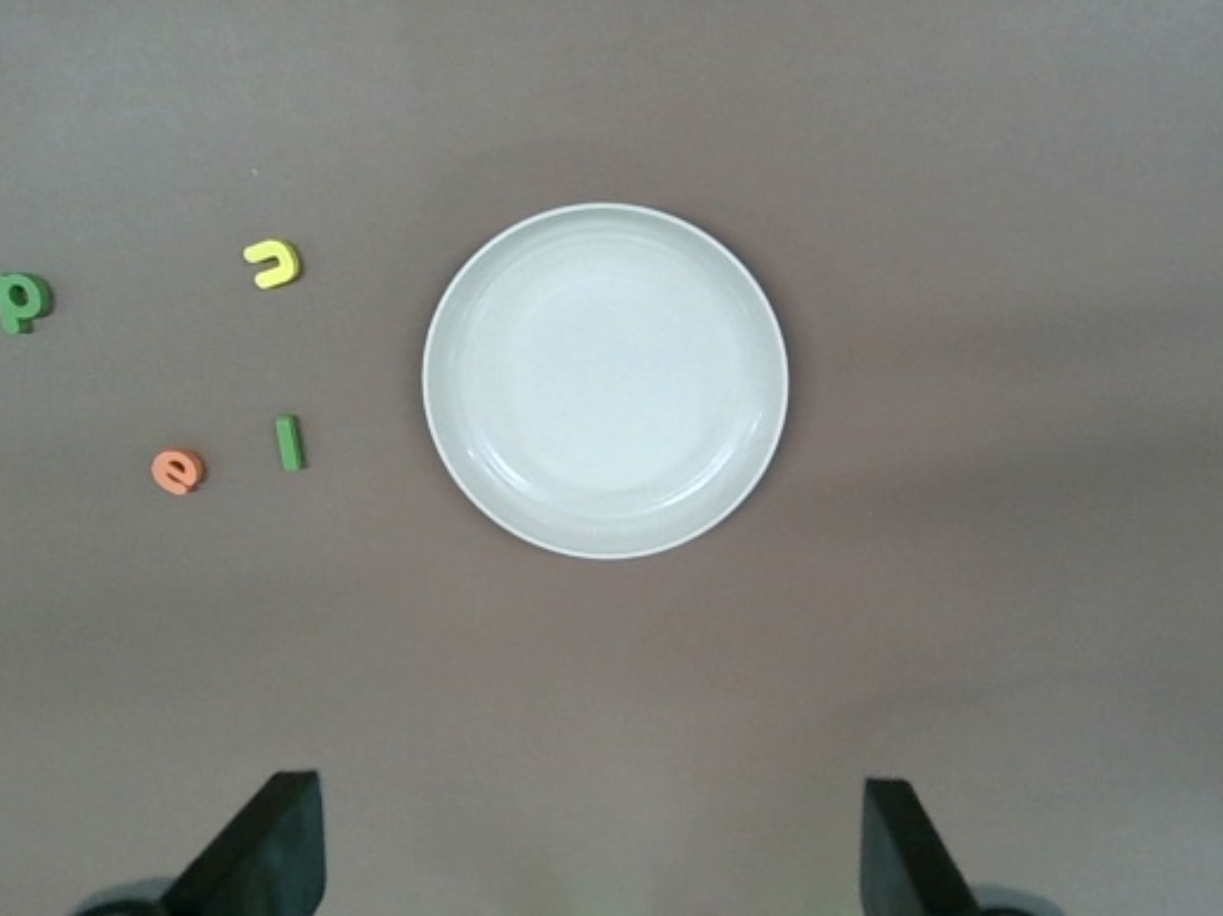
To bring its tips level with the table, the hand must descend 373 mm.
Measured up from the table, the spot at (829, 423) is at 0 mm.
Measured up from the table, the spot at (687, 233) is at 20 mm.
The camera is 509 mm above the table.
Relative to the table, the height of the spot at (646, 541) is 17 mm.
